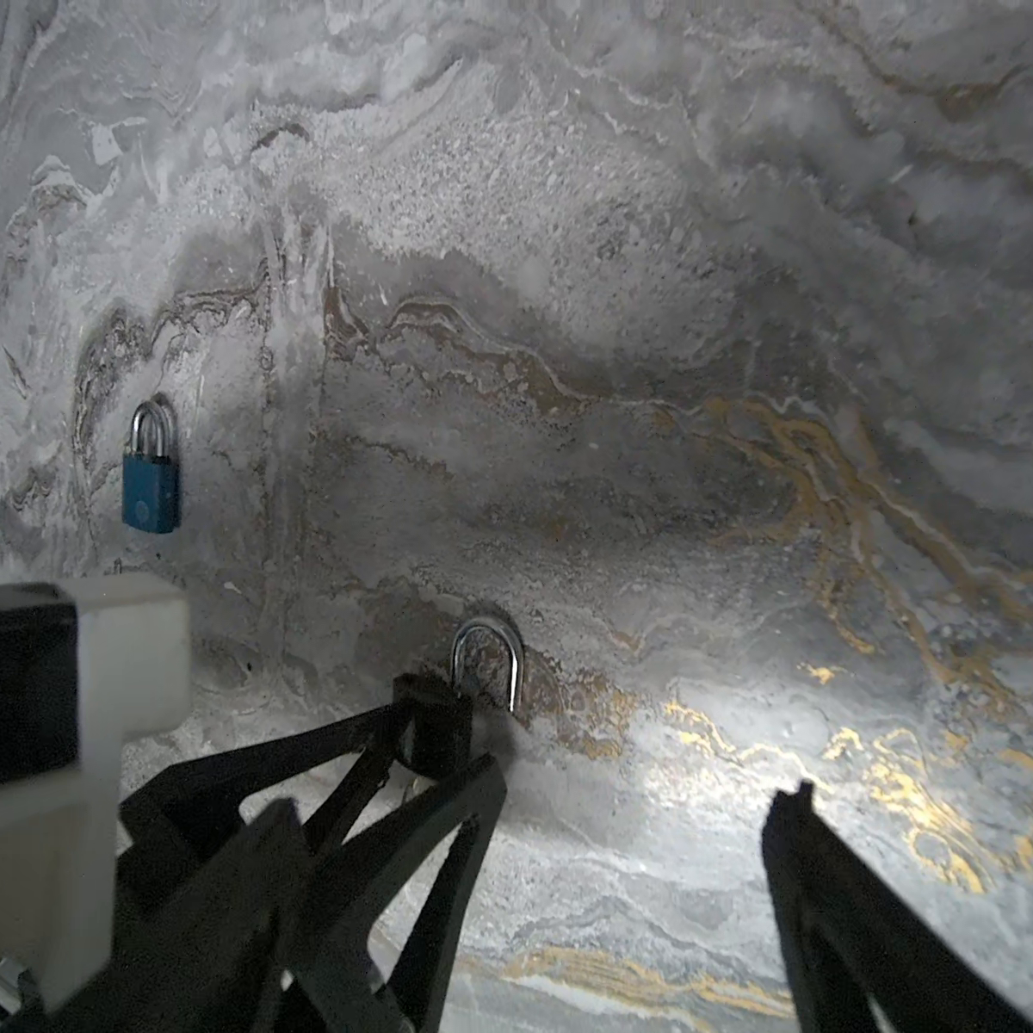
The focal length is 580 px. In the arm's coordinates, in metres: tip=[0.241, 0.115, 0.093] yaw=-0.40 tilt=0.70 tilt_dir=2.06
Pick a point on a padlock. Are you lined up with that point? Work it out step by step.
Padlock: pixel (146, 464)
Where the gripper would land if it went straight down: (689, 678)
Error right in the picture ≈ -0.275 m
Error up in the picture ≈ 0.060 m
Picture right, in the arm's axes = (cos(yaw), sin(yaw)) = (cos(-0.40), sin(-0.40)) = (0.921, -0.389)
Picture up, in the arm's axes = (-sin(yaw), cos(yaw)) = (0.389, 0.921)
Move = error right · picture right + error up · picture up = -0.275 · (0.921, -0.389) + 0.060 · (0.389, 0.921) = (-0.230, 0.162) m
New position = tip + move = (0.241, 0.115) + (-0.230, 0.162) = (0.011, 0.277) m
Distance to move = √((-0.230)² + 0.162²) = 0.281 m
Lined up (within 0.02 m)? 0.281 ≥ 0.02, so no
